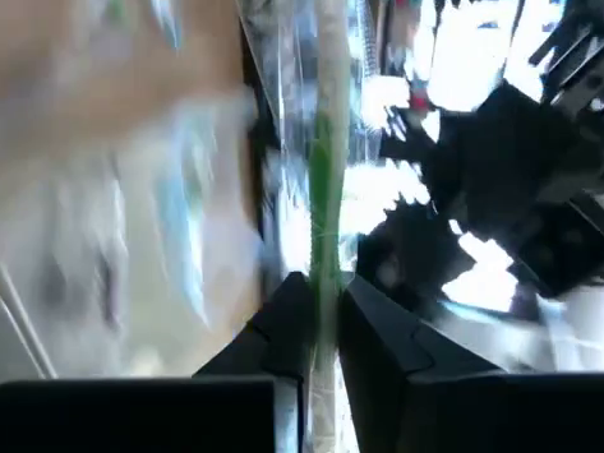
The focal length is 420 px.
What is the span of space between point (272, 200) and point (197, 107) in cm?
25.2

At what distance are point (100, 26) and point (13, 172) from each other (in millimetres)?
126

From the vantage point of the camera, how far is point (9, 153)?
0.25 metres

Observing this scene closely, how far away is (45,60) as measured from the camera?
263 mm

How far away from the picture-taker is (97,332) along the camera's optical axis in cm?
28.3

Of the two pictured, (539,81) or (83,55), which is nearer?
(539,81)

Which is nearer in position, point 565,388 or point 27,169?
point 565,388

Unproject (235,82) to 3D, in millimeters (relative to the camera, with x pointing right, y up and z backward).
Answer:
(-83, 180, -516)

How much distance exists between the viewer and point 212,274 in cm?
54.3

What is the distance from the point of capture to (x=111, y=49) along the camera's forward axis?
0.31m

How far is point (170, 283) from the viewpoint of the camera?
0.36m

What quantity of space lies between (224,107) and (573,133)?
39.3 cm

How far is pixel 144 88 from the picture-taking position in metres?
0.36

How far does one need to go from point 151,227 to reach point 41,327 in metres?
0.10

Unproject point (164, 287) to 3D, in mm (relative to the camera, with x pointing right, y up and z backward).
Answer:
(-119, -53, -357)

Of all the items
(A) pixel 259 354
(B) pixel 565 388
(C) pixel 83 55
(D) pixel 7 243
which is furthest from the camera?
(C) pixel 83 55

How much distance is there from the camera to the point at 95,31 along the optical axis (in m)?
0.29

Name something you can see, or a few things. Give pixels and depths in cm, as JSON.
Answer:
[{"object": "green toothbrush", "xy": [328, 149], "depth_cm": 9.4}]
